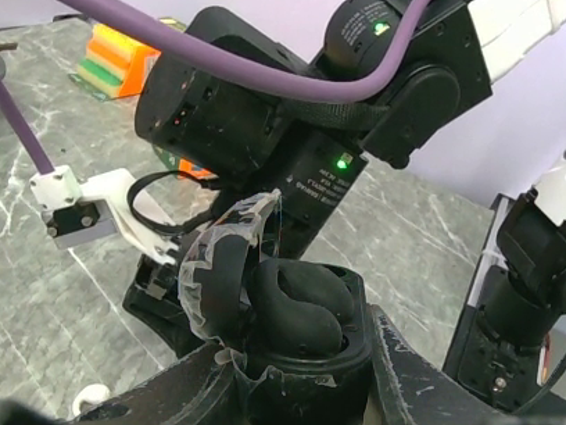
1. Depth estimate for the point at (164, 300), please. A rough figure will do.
30 cm
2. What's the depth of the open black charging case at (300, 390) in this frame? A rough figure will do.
9 cm
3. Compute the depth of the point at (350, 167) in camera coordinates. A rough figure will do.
29 cm
